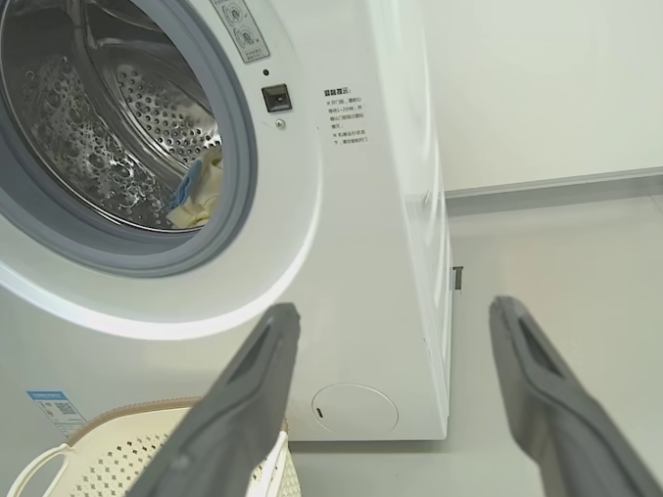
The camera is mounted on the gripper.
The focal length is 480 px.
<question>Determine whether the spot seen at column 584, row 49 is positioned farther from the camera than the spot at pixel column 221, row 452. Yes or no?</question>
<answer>Yes</answer>
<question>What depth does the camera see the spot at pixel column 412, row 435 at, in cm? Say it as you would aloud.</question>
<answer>Sixty centimetres</answer>
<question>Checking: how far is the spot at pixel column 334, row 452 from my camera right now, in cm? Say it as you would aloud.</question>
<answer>Sixty-five centimetres</answer>
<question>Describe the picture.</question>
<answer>A gripper's two fingers point toward an open front-loading washing machine with some fabric inside, and a perforated basket sits at the lower left.</answer>
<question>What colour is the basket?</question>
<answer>Cream with a brown rim.</answer>
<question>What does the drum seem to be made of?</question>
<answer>The drum seems to be made of shiny perforated metal.</answer>
